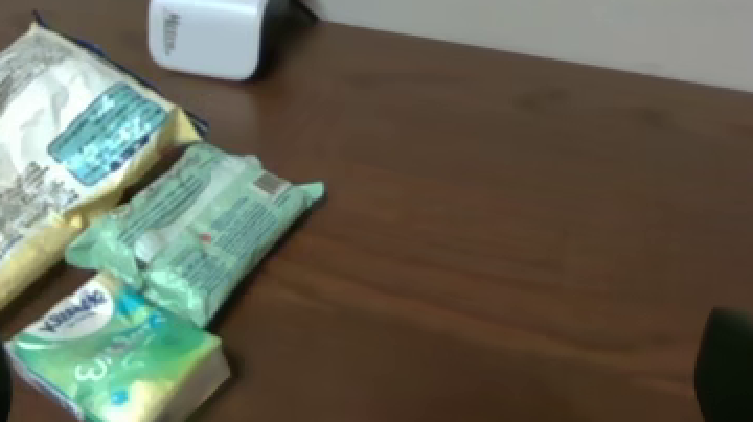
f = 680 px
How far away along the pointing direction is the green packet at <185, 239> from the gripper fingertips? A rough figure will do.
Around 20 centimeters to go.
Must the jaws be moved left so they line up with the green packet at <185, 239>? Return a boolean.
true
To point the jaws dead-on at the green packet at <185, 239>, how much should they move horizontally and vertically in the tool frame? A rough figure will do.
The gripper should go 7 centimeters to the left and 11 centimeters down.
